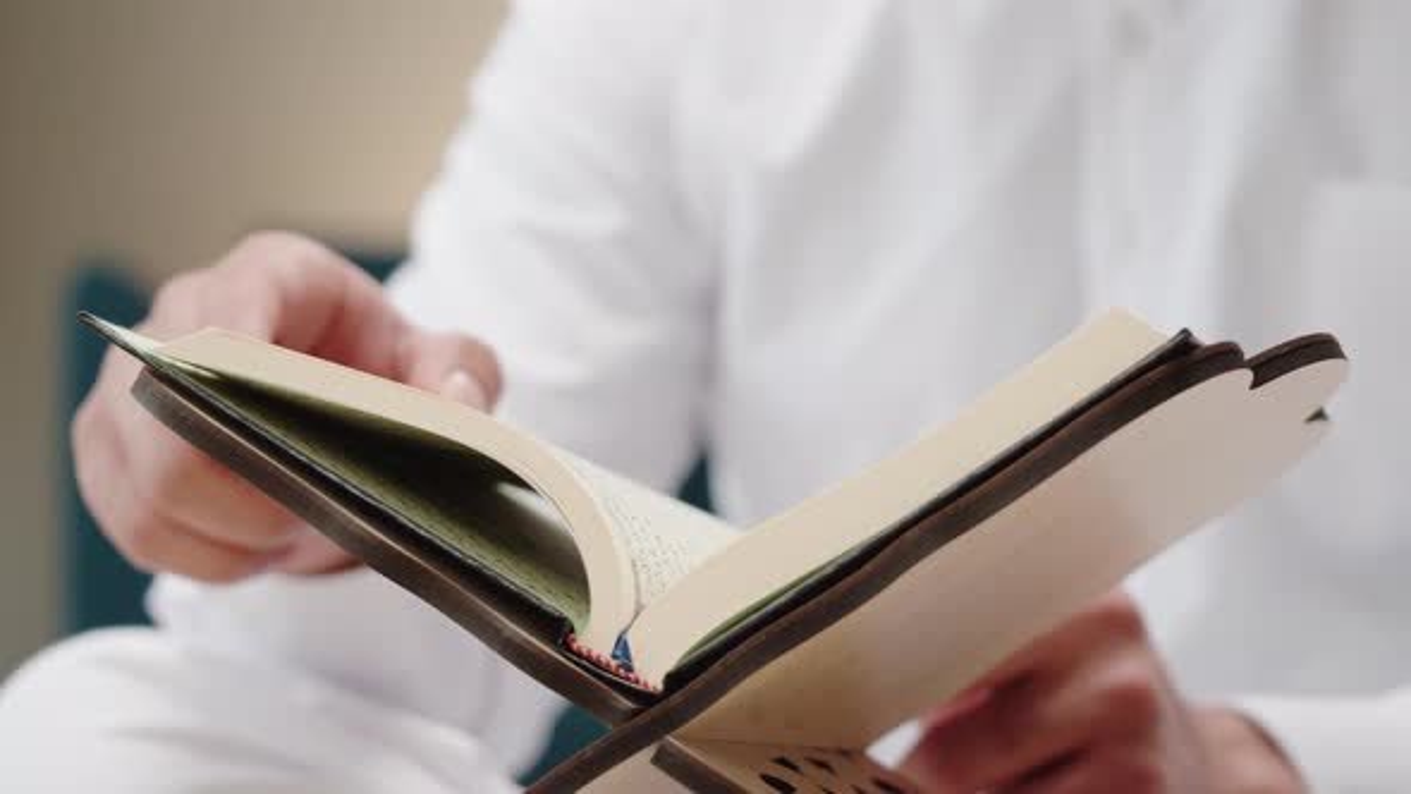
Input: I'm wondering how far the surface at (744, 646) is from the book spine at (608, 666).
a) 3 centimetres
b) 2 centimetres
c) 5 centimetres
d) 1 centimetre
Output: a
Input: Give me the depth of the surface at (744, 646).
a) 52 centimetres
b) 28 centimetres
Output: a
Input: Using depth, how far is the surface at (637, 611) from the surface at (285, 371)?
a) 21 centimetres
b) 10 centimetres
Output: b
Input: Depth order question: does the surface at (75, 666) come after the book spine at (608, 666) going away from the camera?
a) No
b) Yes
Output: b
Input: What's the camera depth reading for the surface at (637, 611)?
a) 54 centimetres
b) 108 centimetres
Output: a
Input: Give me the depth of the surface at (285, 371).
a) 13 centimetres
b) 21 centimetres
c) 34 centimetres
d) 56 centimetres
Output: d
